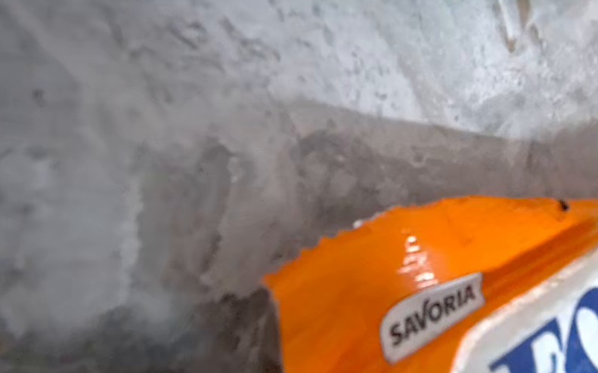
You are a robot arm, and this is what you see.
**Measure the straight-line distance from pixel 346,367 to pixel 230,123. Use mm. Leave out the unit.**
36

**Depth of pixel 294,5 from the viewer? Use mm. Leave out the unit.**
80

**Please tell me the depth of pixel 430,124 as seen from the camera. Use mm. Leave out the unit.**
97

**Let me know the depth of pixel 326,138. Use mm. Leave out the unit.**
86

